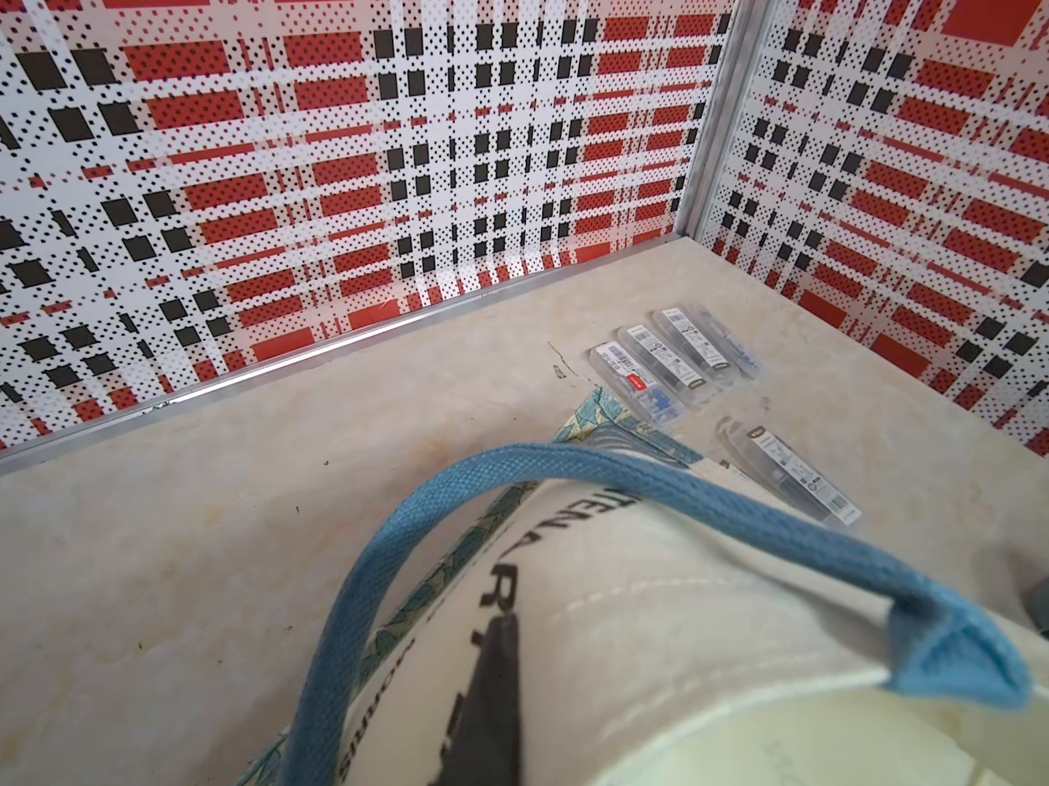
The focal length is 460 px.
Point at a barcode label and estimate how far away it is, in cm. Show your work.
Pixel: (667, 357)
Opposite edges: (634, 327), (698, 386)
Size in pixels = sqrt((698 - 634)^2 + (386 - 327)^2) = 87 px
Physical size ≈ 10.8 cm
Distance from the camera = focal length * physical size / size in pixels = 460 * 10.8 / 87 = 57.1 cm
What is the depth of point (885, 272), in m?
0.62
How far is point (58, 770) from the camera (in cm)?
28.4
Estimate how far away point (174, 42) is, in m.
0.37
